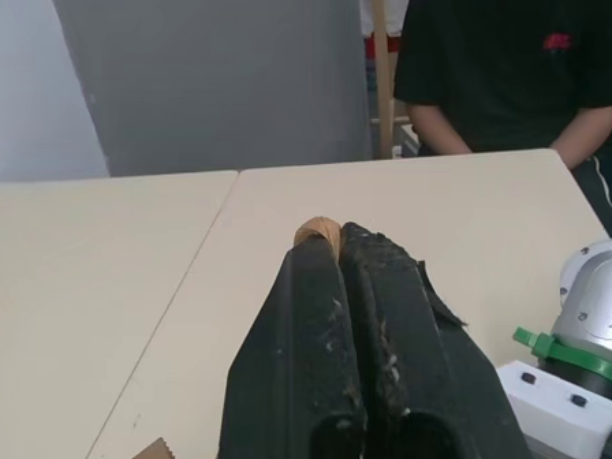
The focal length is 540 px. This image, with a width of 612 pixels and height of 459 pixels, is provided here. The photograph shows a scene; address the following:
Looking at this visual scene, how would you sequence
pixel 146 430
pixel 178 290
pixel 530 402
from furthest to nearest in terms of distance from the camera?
pixel 178 290
pixel 146 430
pixel 530 402

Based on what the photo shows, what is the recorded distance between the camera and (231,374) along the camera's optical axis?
6.7 cm

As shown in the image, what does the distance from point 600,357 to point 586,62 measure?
83.3 centimetres

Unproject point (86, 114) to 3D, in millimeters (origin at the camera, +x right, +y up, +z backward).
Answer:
(-411, 217, -994)

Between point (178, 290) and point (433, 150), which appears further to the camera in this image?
point (433, 150)

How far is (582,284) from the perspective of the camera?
272 millimetres

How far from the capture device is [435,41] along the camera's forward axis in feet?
3.11

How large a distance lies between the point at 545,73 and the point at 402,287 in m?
0.99

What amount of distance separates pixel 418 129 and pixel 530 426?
857mm

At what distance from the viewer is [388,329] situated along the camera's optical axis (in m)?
0.07

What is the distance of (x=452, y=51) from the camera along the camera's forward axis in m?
0.94

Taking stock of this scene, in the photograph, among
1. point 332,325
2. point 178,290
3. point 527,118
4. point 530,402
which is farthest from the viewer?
point 527,118

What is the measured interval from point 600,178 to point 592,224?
61.5cm

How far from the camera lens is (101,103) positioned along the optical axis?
3.233ft

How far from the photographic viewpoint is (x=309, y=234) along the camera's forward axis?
0.315 feet

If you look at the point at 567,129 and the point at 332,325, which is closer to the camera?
the point at 332,325

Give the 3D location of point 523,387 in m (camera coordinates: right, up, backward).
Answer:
(0.088, -0.064, -0.220)

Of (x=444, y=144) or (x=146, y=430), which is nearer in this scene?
(x=146, y=430)

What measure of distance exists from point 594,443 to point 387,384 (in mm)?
187

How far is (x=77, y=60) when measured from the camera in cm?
94.1

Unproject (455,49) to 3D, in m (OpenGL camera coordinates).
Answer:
(0.262, 0.316, -0.937)

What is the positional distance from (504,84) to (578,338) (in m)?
0.79

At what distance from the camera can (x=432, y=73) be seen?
0.97 m
